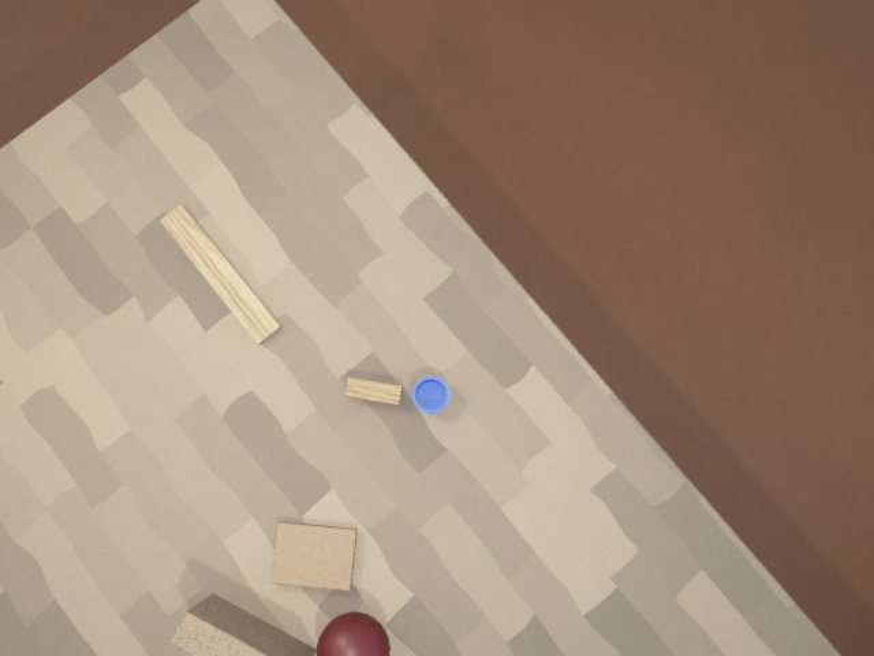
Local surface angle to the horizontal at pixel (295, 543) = 0°
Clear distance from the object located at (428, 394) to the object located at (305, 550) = 0.129 metres
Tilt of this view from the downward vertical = 9°
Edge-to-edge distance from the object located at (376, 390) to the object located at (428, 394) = 0.011 metres
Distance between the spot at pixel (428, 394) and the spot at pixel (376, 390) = 0.053 metres
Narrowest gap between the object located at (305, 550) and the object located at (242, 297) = 0.175 metres
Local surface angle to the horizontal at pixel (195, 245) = 0°
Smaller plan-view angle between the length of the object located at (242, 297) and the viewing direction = 37°
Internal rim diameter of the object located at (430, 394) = 0.029 metres
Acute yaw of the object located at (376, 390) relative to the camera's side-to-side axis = 9°
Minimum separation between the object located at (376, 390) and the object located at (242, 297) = 0.088 metres
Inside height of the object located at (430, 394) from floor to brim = 0.019 metres
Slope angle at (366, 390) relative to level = 0°
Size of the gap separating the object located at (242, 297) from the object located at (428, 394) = 0.149 metres
